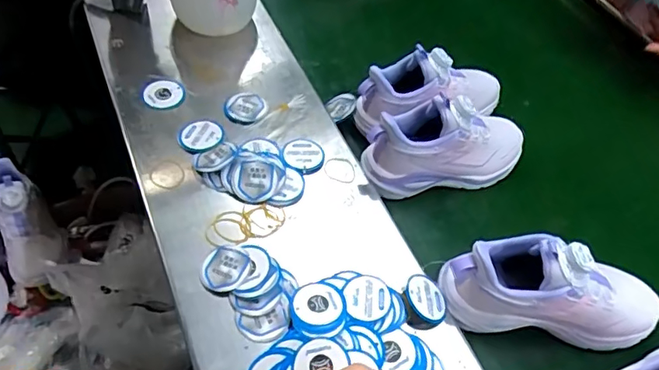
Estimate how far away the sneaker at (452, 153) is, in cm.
59.1
